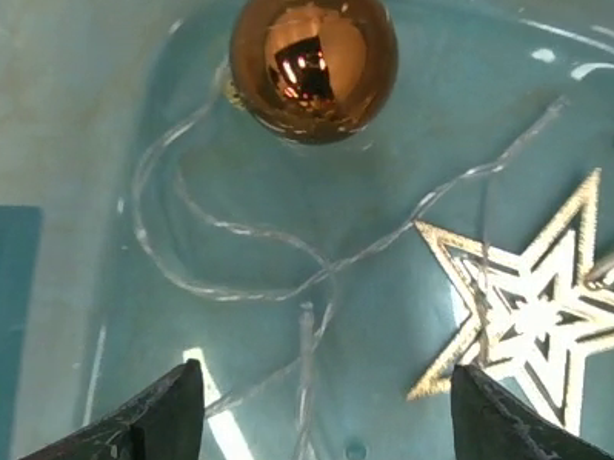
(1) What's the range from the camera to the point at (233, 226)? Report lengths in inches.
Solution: approx. 8.8in
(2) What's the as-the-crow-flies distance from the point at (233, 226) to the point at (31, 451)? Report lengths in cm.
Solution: approx. 10.6cm
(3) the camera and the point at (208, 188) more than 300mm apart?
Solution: no
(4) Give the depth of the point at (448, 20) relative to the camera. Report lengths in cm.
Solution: approx. 21.9cm
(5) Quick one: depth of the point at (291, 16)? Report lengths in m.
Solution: approx. 0.182m
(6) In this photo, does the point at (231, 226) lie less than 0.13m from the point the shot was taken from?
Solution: no
